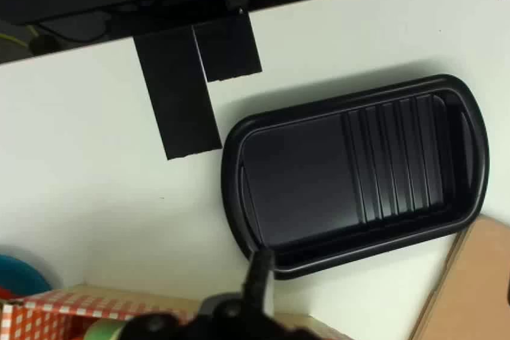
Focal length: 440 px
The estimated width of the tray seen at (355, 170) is 151 millimeters.
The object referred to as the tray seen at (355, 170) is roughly 254 millimeters long.
